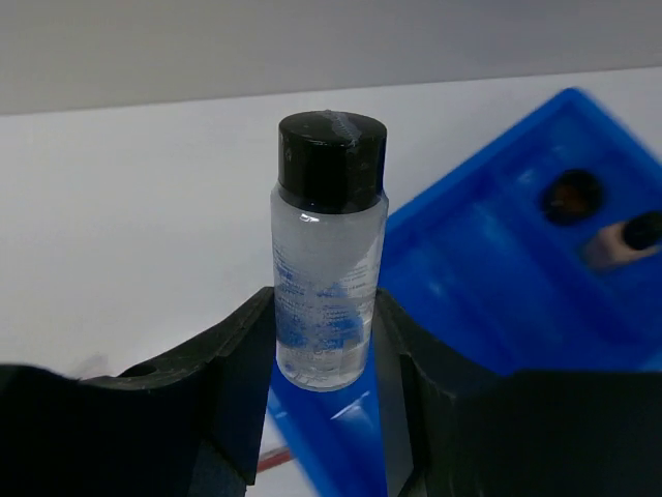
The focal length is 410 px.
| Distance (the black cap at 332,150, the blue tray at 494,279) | 31.7 centimeters |
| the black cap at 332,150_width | 2.7 centimeters |
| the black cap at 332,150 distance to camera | 9.6 centimeters |
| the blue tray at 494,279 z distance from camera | 37.3 centimeters |
